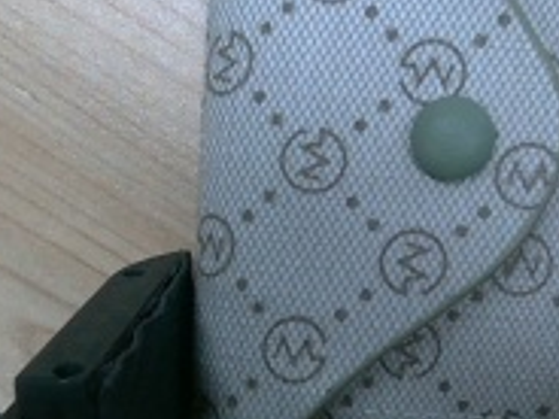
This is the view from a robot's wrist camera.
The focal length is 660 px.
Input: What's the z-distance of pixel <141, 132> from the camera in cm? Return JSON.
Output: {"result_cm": 11.2}
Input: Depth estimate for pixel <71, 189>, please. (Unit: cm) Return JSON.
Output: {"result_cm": 11.3}
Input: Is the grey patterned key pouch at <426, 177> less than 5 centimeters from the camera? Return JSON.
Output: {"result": false}
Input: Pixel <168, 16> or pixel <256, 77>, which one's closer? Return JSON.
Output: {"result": "pixel <256, 77>"}
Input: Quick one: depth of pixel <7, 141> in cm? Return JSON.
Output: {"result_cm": 11.4}
